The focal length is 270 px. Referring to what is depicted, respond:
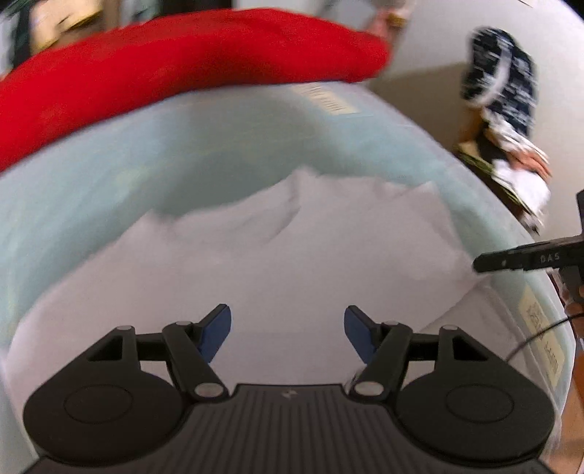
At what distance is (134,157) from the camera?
28.8 centimetres

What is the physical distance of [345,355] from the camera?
0.619 ft

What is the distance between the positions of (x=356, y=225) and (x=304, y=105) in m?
0.29

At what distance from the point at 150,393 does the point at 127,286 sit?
16.6 centimetres

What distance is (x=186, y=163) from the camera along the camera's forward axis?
29.4cm

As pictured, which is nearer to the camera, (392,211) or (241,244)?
(241,244)

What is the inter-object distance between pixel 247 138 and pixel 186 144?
0.08 m

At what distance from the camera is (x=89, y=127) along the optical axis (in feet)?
1.03

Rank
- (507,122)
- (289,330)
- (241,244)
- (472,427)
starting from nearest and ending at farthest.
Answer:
(472,427) → (289,330) → (241,244) → (507,122)

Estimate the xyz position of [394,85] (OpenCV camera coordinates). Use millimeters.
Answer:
(653, -980, 1389)

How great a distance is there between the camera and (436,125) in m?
1.26

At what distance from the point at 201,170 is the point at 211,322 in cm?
22.8

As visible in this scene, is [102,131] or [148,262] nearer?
[148,262]

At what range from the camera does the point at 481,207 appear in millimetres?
371

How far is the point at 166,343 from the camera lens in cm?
8.0

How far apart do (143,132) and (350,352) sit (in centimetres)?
37.1

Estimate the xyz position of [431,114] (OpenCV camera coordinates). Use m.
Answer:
(0.807, -0.729, 1.261)

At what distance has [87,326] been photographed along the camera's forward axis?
160 mm

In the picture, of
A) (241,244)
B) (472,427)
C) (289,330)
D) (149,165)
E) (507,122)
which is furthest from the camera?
(507,122)

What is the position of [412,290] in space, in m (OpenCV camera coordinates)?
(0.117, 0.045, 0.236)

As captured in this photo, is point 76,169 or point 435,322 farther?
point 76,169

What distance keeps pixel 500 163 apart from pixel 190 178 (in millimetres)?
982

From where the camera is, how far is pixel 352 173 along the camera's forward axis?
340 millimetres
